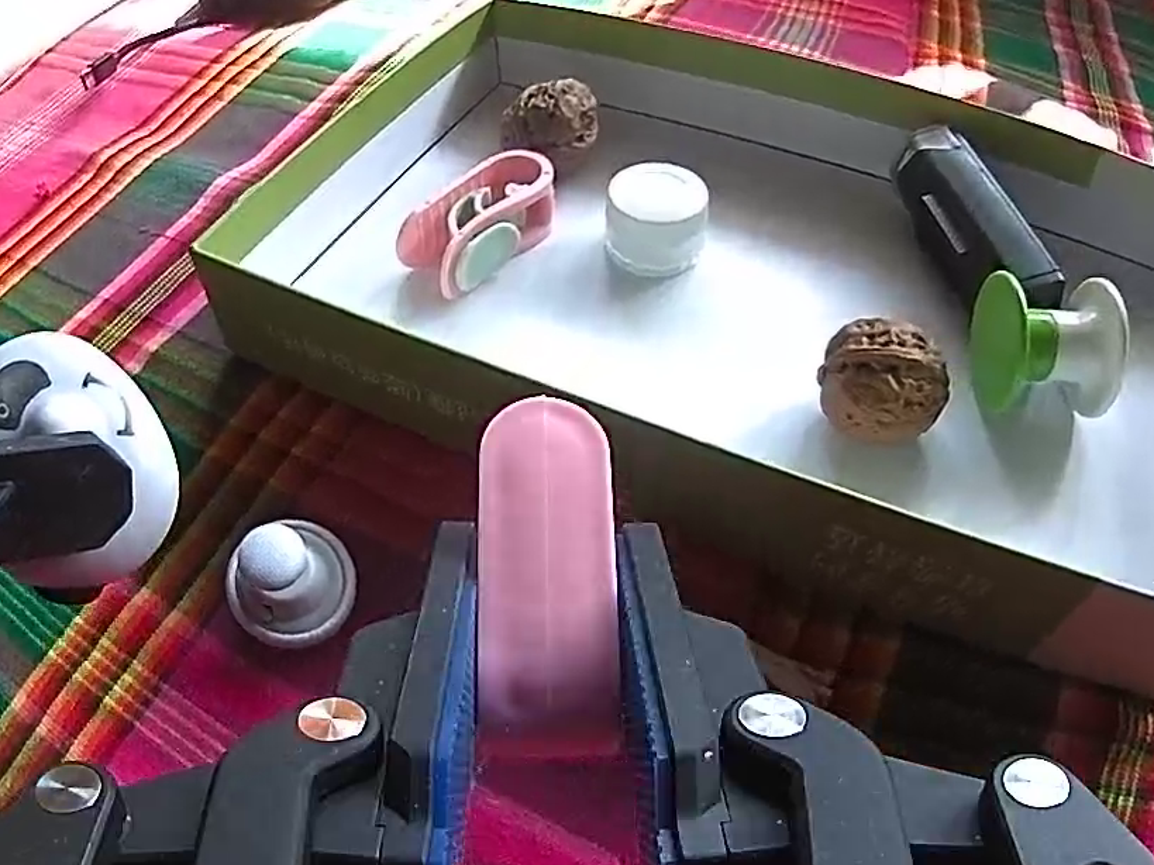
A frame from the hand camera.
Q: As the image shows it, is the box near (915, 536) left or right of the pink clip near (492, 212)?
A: right
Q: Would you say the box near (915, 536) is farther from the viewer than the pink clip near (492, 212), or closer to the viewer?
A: closer
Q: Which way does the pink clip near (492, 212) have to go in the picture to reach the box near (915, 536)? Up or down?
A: down
